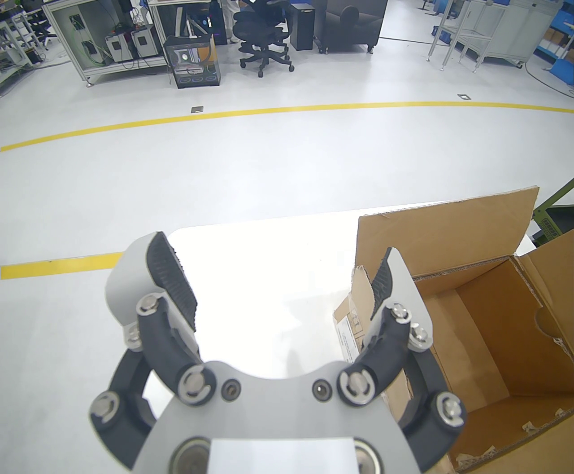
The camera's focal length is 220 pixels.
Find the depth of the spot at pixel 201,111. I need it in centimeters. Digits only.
203.3

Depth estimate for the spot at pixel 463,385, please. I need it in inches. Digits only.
14.7

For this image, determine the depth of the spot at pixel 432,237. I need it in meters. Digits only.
0.295

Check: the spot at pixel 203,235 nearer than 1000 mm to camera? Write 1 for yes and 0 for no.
1

